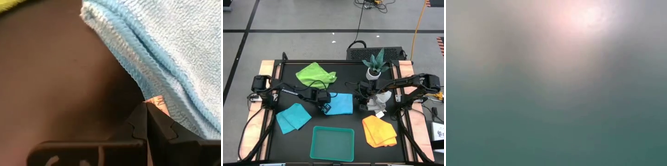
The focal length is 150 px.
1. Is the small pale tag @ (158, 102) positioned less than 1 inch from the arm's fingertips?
yes
